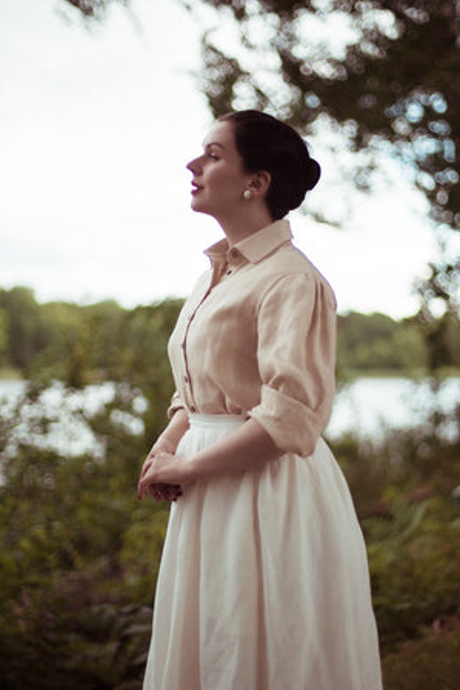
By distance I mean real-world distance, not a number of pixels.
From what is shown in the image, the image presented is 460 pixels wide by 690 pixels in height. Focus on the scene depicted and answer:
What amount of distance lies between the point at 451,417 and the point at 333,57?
4.58 m

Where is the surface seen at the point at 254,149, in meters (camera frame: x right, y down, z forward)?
(0.07, -0.52, 1.84)

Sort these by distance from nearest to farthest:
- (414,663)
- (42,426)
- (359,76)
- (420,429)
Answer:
(414,663)
(42,426)
(359,76)
(420,429)

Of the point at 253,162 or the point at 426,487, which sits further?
the point at 426,487

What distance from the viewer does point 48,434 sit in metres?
5.68

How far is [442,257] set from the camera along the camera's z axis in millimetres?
8257

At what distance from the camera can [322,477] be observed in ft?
6.01

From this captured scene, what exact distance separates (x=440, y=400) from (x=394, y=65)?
426 cm

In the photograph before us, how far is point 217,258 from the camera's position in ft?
6.49

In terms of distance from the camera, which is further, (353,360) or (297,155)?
(353,360)

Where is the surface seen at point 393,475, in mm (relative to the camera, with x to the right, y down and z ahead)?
(1920, 1538, 8103)

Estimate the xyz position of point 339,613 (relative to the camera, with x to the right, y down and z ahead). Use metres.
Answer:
(0.27, 0.67, 1.72)

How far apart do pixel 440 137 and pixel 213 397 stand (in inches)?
265

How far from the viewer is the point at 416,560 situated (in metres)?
4.79

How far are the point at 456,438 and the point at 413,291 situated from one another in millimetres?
1948

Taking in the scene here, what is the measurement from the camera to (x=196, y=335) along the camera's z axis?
1.82m

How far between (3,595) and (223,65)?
18.6 feet

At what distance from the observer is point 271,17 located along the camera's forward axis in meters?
6.46

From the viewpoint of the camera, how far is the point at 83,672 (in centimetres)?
340

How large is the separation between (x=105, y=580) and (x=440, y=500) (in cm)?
333

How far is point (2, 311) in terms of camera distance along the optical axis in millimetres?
8442

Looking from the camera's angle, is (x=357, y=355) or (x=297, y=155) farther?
(x=357, y=355)

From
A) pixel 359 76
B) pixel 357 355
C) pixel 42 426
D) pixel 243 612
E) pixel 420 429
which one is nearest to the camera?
pixel 243 612
